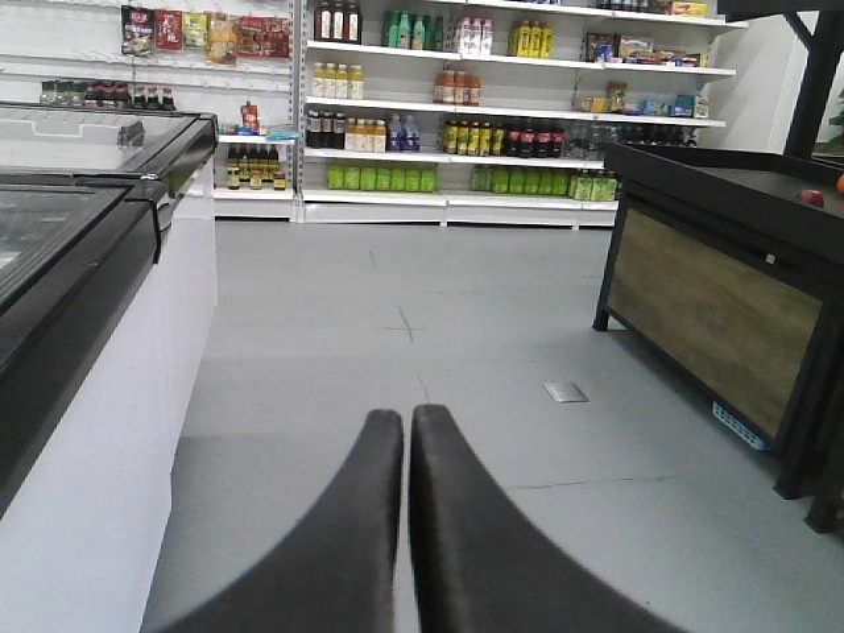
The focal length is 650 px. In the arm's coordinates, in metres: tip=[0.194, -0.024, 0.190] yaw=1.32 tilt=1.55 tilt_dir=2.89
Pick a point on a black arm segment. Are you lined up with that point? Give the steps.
Black arm segment: at (491, 574)
Where the gripper would land, going straight down: (404, 481)
Gap right in the image ≈ 0.004 m
Gap up in the image ≈ -0.048 m
Image right, in the arm's axes = (cos(yaw), sin(yaw)) = (cos(1.32), sin(1.32)) = (0.248, 0.969)
Image up, in the arm's axes = (-sin(yaw), cos(yaw)) = (-0.969, 0.248)
Move = gap right * image right + gap up * image up = 0.004 * (0.248, 0.969) + (-0.048) * (-0.969, 0.248) = (0.048, -0.008) m
Target = tip + move = (0.194, -0.024) + (0.048, -0.008) = (0.242, -0.032) m
Distance to move = sqrt(0.048^2 + (-0.008)^2) = 0.049 m
Lined up (within 0.02 m)? 0.049 >= 0.02, so no
